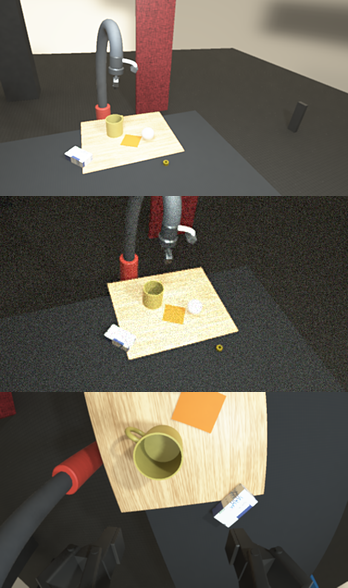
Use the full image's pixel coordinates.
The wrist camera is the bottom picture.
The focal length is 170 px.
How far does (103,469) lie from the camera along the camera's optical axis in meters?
1.224

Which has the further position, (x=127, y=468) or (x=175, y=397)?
(x=127, y=468)

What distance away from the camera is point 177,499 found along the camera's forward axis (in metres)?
0.443

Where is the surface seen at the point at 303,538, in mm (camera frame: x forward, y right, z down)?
(523, 505, 190)

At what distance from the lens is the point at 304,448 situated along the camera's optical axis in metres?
0.358

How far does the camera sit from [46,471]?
1236mm

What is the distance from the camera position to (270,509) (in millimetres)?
454

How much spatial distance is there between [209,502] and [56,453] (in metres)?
1.307

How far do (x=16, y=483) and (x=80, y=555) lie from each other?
2.051m

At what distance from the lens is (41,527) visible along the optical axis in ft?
5.229

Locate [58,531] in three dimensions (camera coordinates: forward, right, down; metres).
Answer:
(1.598, -1.294, 0.466)

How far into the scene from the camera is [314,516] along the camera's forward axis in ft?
1.541

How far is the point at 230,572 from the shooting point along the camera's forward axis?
0.611 meters

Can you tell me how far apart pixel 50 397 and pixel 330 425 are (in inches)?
61.91

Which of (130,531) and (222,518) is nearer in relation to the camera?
(222,518)

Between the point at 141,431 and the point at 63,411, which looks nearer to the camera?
the point at 141,431

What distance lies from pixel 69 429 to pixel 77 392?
0.287 metres
